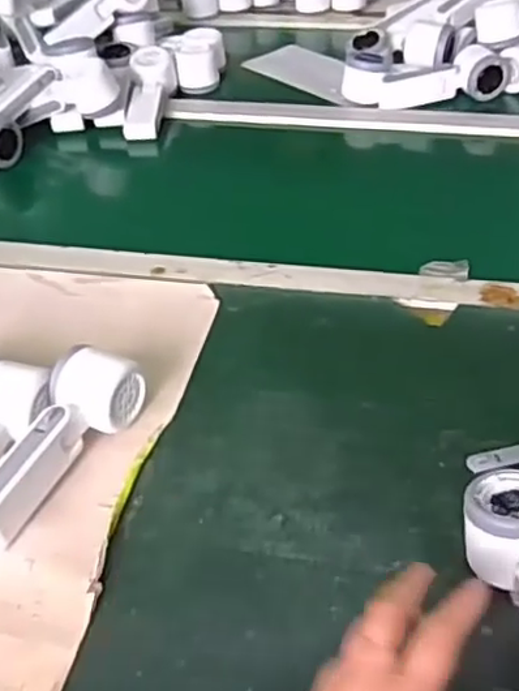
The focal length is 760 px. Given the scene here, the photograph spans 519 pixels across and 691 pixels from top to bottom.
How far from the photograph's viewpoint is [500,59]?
0.979 metres

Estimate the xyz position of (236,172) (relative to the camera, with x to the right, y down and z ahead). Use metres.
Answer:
(-0.036, -0.279, 1.231)

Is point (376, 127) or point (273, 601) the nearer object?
point (273, 601)

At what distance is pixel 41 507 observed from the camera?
21.34 inches

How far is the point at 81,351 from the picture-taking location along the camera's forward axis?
589 millimetres

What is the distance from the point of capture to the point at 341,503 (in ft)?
1.763

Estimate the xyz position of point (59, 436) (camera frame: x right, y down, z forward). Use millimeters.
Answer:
(-141, 64, 547)

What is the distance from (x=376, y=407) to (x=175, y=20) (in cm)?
88.3

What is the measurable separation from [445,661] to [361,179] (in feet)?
3.252

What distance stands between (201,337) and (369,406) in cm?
16.9

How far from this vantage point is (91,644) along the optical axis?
471mm

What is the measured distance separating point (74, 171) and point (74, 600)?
0.695 metres

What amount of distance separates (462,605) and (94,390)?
306 millimetres

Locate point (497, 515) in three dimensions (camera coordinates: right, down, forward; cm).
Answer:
(14.4, 10.3, 45.6)

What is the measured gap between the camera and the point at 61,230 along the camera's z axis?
1071mm

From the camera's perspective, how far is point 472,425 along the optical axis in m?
0.574

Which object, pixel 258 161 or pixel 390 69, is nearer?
pixel 390 69

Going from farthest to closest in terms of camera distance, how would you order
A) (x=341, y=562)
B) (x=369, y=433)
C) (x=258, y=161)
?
(x=258, y=161)
(x=369, y=433)
(x=341, y=562)

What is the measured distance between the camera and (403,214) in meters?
1.279

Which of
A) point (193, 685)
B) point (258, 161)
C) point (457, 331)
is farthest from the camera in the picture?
point (258, 161)

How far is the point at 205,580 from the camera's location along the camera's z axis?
499 mm

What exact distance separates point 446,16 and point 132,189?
19.34 inches

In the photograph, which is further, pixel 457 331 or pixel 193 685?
pixel 457 331
